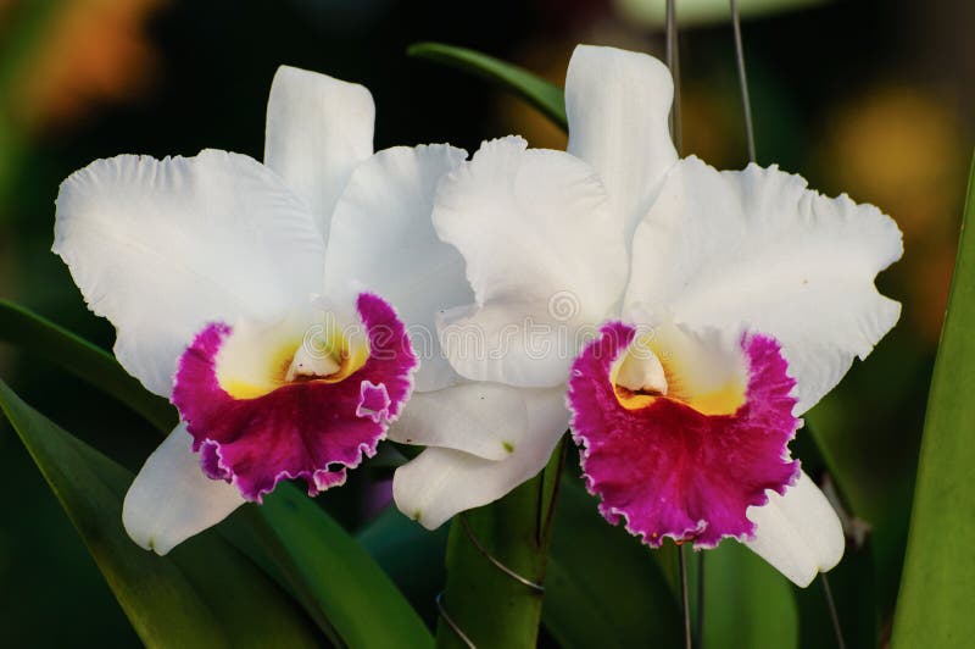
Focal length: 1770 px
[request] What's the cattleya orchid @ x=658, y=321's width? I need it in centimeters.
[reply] ~15.7 centimeters.
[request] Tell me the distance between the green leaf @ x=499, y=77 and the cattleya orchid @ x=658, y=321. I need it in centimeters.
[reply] ~13.3 centimeters.
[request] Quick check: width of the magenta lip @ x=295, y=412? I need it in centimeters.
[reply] ~6.4 centimeters.
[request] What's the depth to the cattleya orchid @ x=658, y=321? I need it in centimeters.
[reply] ~52.5 centimeters.
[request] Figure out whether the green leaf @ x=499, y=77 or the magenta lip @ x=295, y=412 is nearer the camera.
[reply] The magenta lip.
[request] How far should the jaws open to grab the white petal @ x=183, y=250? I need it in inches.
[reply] ~2.8 inches.
